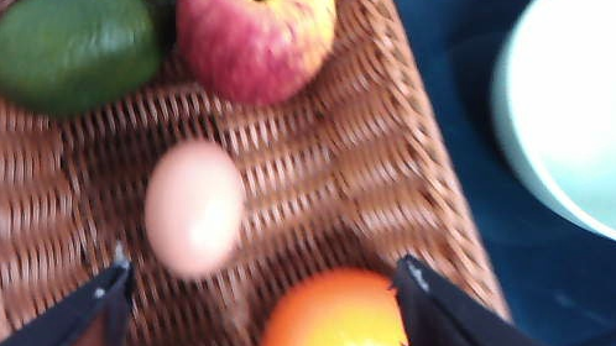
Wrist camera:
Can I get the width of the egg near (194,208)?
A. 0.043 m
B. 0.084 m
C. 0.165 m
A. 0.043 m
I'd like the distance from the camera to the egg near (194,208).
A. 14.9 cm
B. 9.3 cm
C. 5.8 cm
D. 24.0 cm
D. 24.0 cm
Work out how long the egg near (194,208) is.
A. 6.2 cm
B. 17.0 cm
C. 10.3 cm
A. 6.2 cm
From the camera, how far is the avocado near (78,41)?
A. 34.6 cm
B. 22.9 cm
B. 22.9 cm
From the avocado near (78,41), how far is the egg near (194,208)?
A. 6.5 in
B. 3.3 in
B. 3.3 in
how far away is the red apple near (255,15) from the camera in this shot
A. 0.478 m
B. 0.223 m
B. 0.223 m
